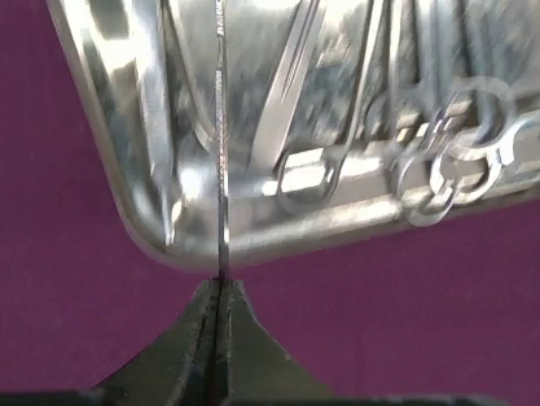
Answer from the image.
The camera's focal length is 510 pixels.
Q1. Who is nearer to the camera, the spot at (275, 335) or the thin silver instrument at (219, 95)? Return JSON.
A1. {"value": "thin silver instrument at (219, 95)"}

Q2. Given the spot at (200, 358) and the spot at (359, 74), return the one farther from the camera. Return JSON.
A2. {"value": "spot at (359, 74)"}

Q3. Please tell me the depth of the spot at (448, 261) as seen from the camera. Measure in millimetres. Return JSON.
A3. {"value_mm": 226}

